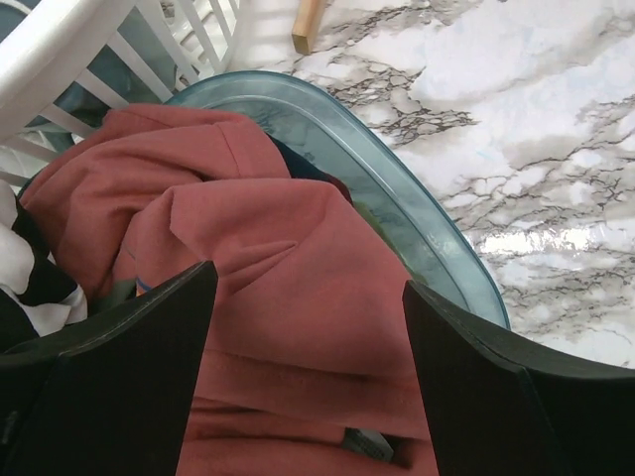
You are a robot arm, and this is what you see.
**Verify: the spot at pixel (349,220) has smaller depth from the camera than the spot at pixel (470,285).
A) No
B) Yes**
B) Yes

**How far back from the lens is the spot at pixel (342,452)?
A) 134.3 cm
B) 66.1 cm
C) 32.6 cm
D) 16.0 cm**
D) 16.0 cm

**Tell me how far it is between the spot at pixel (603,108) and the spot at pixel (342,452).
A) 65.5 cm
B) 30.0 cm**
B) 30.0 cm

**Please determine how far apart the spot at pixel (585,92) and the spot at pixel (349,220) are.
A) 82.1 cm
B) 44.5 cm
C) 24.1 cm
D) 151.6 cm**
C) 24.1 cm

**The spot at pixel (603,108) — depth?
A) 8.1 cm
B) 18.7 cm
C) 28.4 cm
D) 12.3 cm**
C) 28.4 cm

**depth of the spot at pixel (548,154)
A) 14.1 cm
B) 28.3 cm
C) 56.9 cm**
B) 28.3 cm

